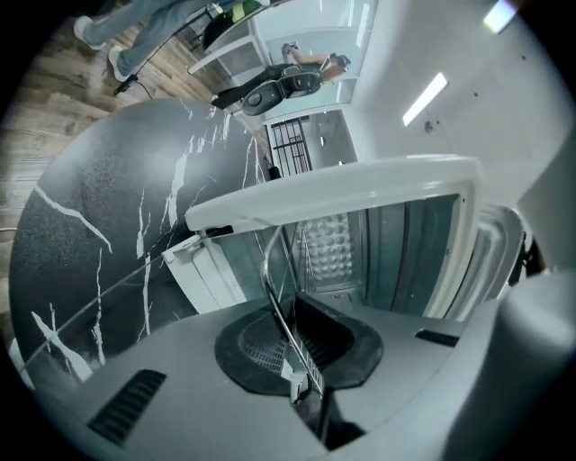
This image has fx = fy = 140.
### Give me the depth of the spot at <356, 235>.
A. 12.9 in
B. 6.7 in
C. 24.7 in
A.

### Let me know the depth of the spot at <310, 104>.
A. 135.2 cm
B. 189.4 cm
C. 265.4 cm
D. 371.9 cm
C.

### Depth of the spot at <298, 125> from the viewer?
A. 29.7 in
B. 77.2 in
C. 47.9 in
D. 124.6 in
D.

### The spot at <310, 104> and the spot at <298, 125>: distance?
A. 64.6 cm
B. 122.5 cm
A.

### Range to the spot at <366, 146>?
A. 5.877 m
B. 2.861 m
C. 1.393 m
B.

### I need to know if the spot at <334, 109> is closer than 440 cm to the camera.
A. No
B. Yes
B.

